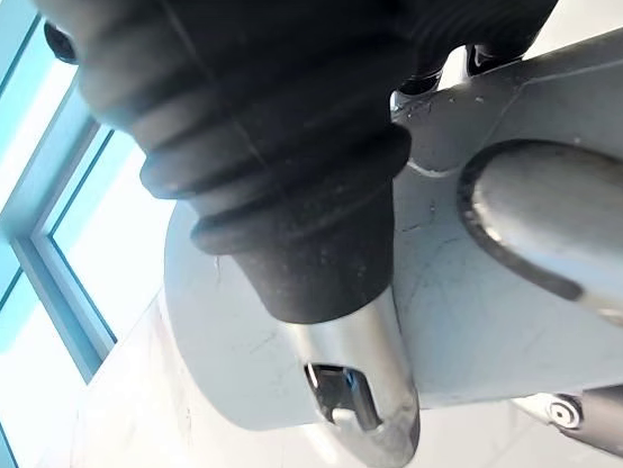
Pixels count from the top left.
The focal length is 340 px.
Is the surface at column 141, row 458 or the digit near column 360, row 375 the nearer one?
digit near column 360, row 375
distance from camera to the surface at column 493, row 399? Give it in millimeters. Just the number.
89
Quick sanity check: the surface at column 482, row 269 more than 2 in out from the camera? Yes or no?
yes
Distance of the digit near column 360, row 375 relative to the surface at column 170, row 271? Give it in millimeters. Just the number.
59
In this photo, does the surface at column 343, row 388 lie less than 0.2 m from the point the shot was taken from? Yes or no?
yes
